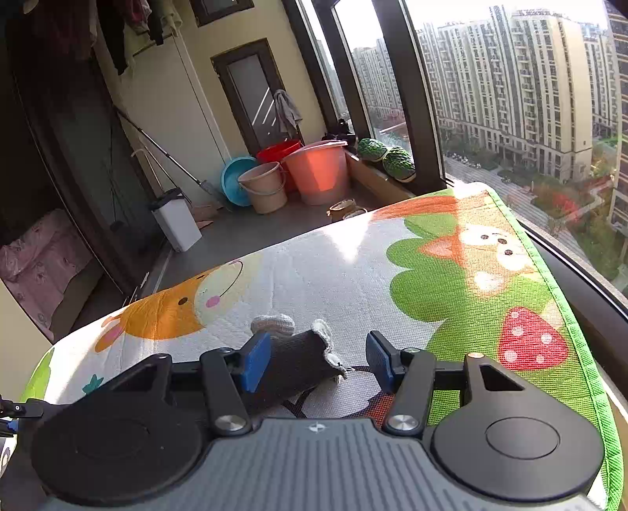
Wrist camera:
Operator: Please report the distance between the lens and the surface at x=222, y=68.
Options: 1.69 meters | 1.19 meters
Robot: 1.69 meters
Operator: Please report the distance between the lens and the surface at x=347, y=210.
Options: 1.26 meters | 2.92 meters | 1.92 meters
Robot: 1.26 meters
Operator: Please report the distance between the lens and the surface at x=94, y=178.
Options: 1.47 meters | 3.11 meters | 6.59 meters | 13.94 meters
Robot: 1.47 meters
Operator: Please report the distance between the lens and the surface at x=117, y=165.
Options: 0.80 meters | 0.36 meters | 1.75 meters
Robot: 1.75 meters
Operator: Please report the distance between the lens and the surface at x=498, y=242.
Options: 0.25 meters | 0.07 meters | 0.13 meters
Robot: 0.25 meters
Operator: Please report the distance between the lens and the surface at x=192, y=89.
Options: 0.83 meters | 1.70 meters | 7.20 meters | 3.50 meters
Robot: 1.70 meters
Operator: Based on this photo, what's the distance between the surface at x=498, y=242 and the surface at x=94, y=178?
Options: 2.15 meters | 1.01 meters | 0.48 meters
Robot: 2.15 meters
